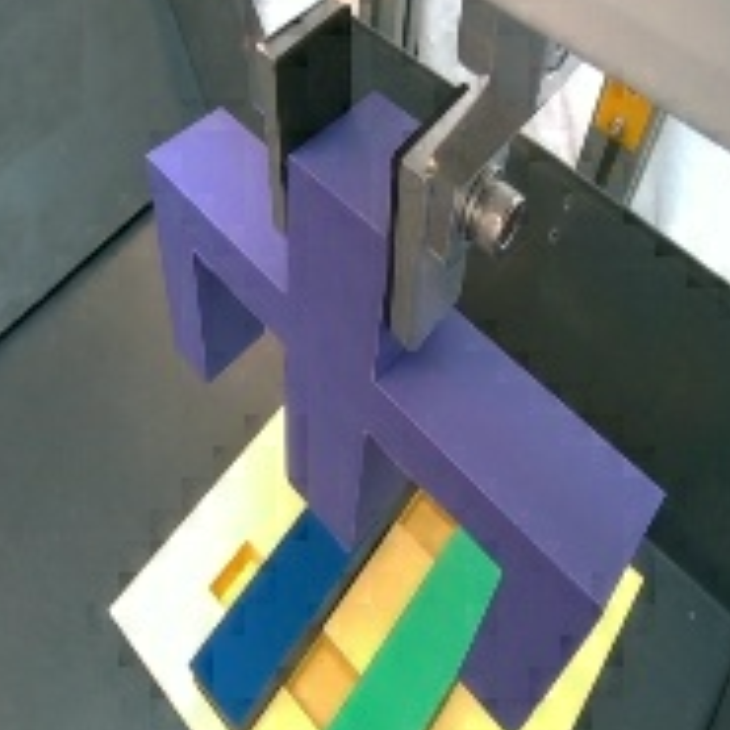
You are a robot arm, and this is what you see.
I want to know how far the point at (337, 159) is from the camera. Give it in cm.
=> 14.2cm
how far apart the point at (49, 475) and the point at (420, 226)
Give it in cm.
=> 41.3cm
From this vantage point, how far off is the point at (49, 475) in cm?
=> 44.2cm
